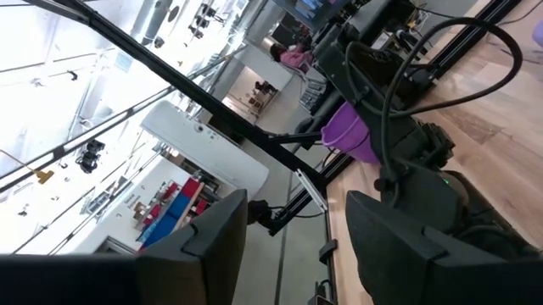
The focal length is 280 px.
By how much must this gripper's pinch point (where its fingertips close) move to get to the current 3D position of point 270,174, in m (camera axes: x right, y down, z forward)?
(-0.051, 0.361, 4.988)

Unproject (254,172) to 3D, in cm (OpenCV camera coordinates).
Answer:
(-30.5, 31.6, 484.8)

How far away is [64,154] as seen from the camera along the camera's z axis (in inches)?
109.64

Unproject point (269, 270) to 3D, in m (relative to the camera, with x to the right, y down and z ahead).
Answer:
(-0.032, 1.211, 2.869)

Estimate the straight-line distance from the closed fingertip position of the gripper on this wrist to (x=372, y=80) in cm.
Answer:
31.0

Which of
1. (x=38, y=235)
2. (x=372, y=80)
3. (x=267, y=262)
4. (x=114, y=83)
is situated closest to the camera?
(x=372, y=80)

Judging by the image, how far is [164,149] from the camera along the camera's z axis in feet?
17.229

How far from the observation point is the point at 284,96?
5256 mm

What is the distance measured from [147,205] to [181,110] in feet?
6.109

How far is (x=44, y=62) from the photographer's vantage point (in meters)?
2.953

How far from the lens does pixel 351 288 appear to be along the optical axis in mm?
515

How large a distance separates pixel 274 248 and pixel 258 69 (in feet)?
11.464

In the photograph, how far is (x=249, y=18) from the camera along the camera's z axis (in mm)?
5110

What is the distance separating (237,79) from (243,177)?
1.933 meters

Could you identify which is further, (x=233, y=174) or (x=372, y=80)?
(x=233, y=174)

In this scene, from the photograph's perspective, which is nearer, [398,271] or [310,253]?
[398,271]

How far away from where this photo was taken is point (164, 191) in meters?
5.036

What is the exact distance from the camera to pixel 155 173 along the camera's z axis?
503.3 centimetres

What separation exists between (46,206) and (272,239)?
3.721 m

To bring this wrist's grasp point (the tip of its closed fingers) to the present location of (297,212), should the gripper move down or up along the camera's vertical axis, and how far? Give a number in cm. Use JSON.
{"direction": "down", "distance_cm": 17.6}

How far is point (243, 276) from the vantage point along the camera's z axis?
3.337m

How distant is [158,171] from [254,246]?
8.187ft

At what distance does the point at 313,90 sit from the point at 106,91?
3.628 metres

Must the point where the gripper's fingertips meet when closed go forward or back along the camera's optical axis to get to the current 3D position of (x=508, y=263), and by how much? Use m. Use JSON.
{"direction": "back", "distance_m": 0.068}

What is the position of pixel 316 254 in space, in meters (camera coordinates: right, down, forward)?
(0.369, 0.833, 2.290)

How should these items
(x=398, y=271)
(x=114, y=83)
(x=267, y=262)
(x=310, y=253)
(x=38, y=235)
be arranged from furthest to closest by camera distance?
(x=38, y=235)
(x=114, y=83)
(x=267, y=262)
(x=310, y=253)
(x=398, y=271)
